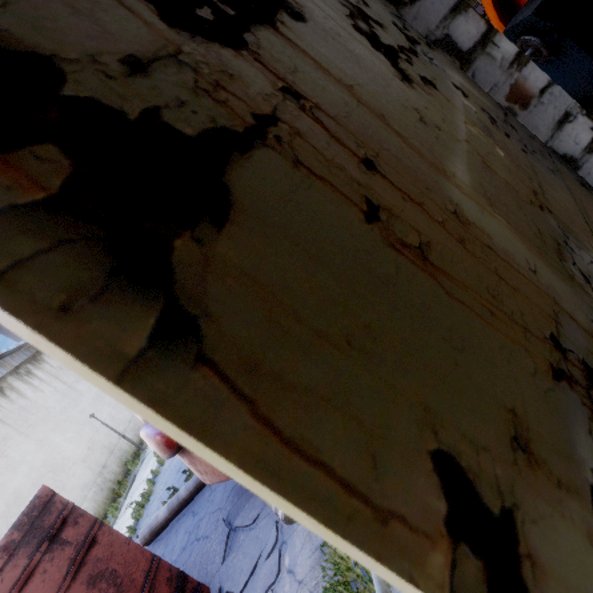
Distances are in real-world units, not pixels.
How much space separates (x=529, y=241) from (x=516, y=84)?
186 cm

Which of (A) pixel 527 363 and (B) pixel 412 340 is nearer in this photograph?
(B) pixel 412 340

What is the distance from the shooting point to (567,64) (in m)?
5.14

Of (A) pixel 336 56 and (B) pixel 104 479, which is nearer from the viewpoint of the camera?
(A) pixel 336 56

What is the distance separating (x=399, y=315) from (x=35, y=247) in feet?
1.56

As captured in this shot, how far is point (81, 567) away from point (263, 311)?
7.22 metres

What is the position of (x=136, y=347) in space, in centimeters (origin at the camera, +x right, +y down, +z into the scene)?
(-14, 4, 37)

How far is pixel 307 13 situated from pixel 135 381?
53.6 inches

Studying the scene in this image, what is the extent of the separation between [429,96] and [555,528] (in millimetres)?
1482

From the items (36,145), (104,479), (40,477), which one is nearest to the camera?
(36,145)

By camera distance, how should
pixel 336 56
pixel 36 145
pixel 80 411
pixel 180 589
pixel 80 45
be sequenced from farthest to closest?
pixel 80 411
pixel 180 589
pixel 336 56
pixel 80 45
pixel 36 145

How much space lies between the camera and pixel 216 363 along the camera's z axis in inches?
16.2

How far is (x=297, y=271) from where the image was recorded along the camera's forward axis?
0.56 meters

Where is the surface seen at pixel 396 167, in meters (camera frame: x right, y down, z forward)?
(0.23, -0.30, 0.97)

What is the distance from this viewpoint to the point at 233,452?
0.37 metres

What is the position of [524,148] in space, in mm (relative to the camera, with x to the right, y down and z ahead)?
(1129, -744, 2125)

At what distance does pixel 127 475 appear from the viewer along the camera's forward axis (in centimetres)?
2142

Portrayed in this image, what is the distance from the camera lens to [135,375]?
36cm

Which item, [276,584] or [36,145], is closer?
[36,145]

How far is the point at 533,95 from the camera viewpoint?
2576 millimetres

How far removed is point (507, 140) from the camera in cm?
198

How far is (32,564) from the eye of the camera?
5588mm

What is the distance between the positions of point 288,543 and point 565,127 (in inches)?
233
